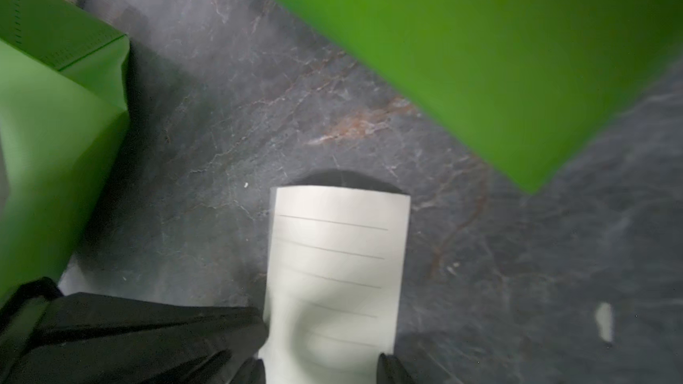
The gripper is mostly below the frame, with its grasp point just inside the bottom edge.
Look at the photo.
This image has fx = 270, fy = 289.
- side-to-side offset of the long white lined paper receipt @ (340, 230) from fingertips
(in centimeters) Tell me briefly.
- Looks like 0.7 cm to the right.
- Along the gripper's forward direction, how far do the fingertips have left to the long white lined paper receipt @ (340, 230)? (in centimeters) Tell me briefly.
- About 3.6 cm.
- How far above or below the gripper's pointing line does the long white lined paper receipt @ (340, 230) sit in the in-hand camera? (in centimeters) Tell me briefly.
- About 3.3 cm up.
